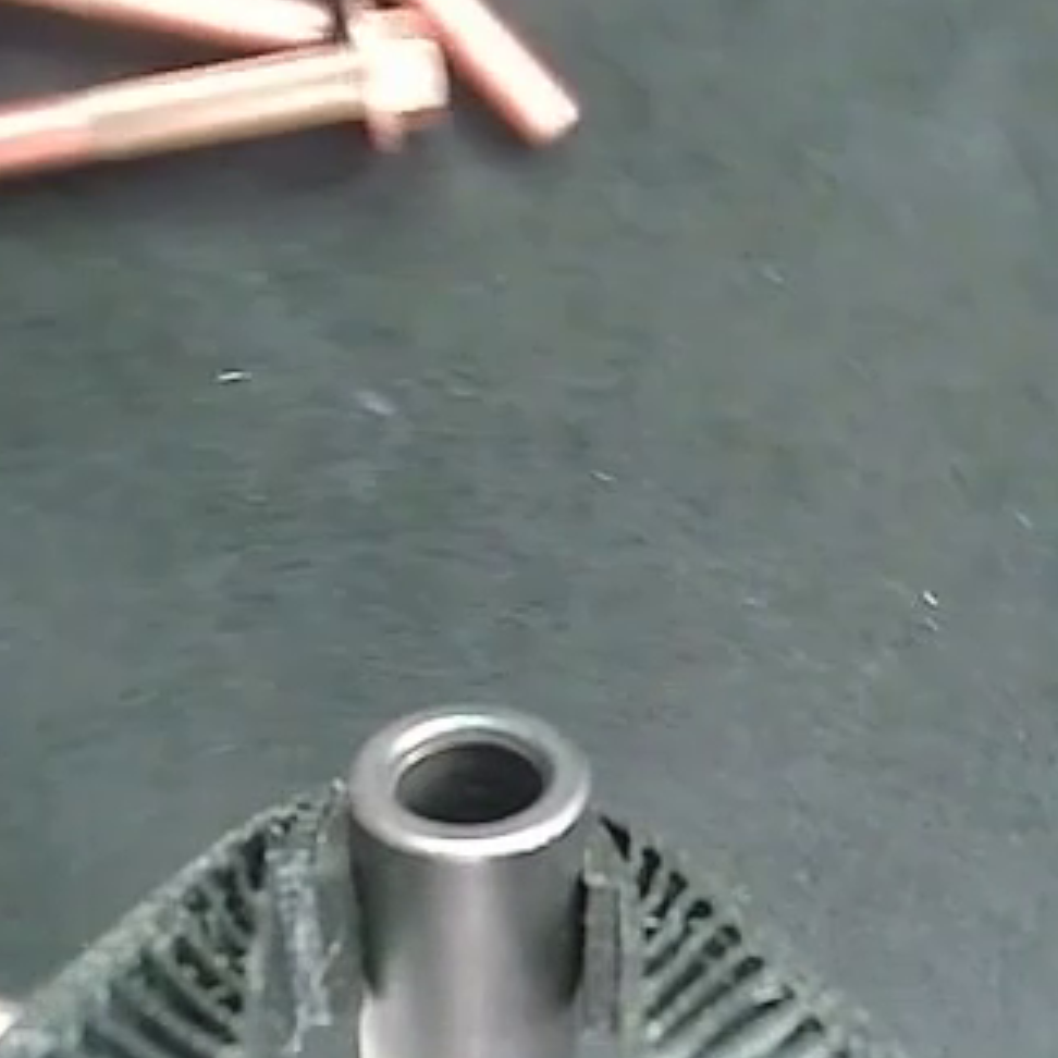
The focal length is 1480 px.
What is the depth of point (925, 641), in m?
0.24
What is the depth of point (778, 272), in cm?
23.3
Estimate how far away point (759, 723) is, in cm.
23.7
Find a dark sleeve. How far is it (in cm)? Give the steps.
Pixel: (468, 964)
Endpoints: (360, 946), (582, 935)
Span in pixels = sqrt((582 - 360)^2 + (946 - 935)^2) = 222 px
Real span ≈ 1.9 cm
Depth = focal length * real span / span in pixels = 1480 * 1.9 / 222 = 12.7 cm
